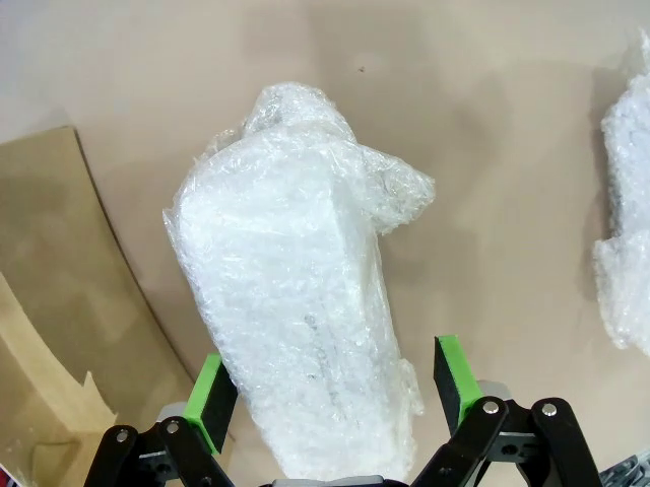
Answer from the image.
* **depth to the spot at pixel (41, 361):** 8.9 in
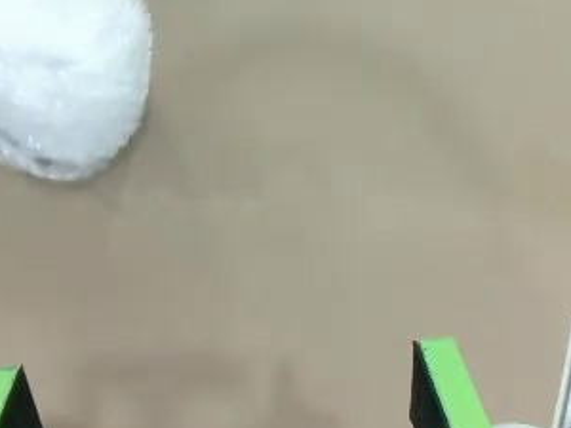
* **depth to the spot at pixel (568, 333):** 14.7 in
